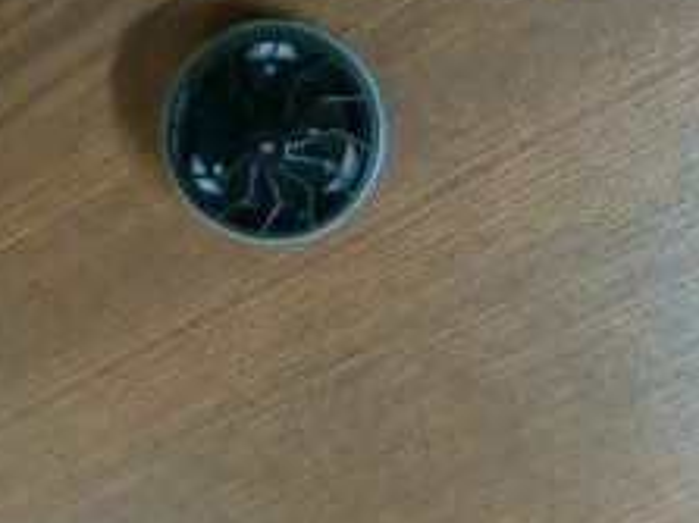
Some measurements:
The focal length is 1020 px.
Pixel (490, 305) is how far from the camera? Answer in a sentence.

Along the camera's viewing axis, pixel (490, 305) is 27.2 cm out.

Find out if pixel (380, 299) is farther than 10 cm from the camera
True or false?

True.

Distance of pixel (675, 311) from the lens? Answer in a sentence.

The camera sees pixel (675, 311) at a depth of 27.2 cm.

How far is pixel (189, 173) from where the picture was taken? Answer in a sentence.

The estimated depth of pixel (189, 173) from the camera is 24.0 cm.

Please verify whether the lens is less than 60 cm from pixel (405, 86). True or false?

True.

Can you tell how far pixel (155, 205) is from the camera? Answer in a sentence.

From the lens, pixel (155, 205) is about 26.6 cm away.

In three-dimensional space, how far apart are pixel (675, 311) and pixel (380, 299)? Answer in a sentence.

The direct distance between pixel (675, 311) and pixel (380, 299) works out to 7.5 cm.

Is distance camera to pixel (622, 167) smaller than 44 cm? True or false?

True.

